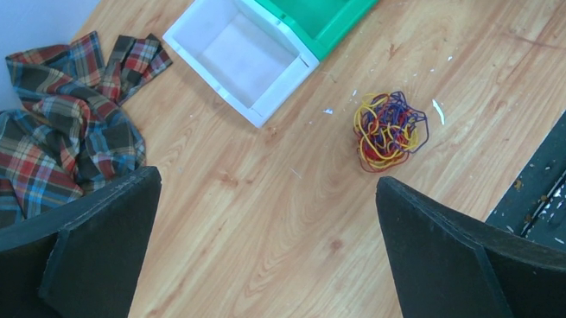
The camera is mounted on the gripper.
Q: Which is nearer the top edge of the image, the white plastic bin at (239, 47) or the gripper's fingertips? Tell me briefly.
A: The white plastic bin at (239, 47) is closer to the top edge than the gripper's fingertips.
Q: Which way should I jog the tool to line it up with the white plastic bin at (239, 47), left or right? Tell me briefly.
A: Left for the white plastic bin.
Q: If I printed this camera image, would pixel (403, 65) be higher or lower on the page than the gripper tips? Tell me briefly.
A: In the camera image, pixel (403, 65) appears higher than the gripper tips.
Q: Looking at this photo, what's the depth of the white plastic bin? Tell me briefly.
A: About 22.3 inches.
